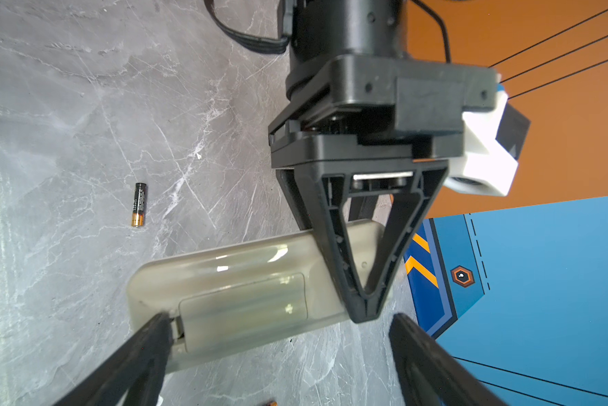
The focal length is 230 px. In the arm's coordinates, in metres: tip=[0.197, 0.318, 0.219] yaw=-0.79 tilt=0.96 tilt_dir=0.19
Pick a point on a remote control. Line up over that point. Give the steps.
Remote control: at (241, 280)
Spot straight below the gripper: (263, 319)
Error right in the picture ~ -0.011 m
Error up in the picture ~ 0.016 m
Picture right, in the arm's axes = (cos(yaw), sin(yaw)) = (cos(-0.79), sin(-0.79)) = (0.704, -0.710)
Picture up, in the arm's axes = (-sin(yaw), cos(yaw)) = (0.710, 0.704)
Move = error right * picture right + error up * picture up = -0.011 * (0.704, -0.710) + 0.016 * (0.710, 0.704) = (0.004, 0.019) m
New position = tip + move = (0.197, 0.318) + (0.004, 0.019) = (0.201, 0.337) m
Length of the move = sqrt(0.004**2 + 0.019**2) = 0.019 m
Already lined up (within 0.02 m)? 0.019 < 0.02, so yes
